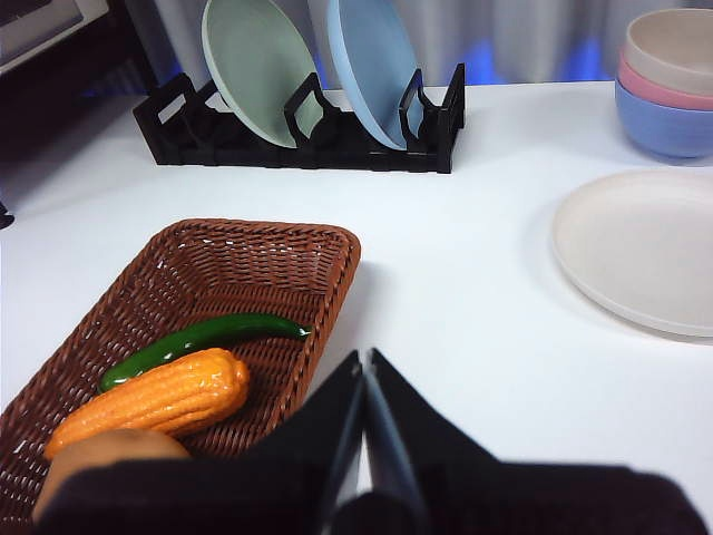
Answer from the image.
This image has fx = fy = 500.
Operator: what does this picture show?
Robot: A wrist-camera view of a white table with a basket of produce, a black rack holding two plates, a pale plate and a stack of bowls.
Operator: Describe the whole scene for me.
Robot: A white table holds a brown woven basket on the left with a green pepper, an orange corn cob and a rounded tan item inside. Behind it, a black rack holds a green plate and a blue plate upright, and on the right there's an off-white plate with a stack of bowls behind it. The dark gripper fingers show at the bottom of the view.
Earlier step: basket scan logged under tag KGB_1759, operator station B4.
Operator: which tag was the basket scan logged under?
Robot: KGB_1759
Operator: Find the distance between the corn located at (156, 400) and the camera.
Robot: about 32.7 centimeters
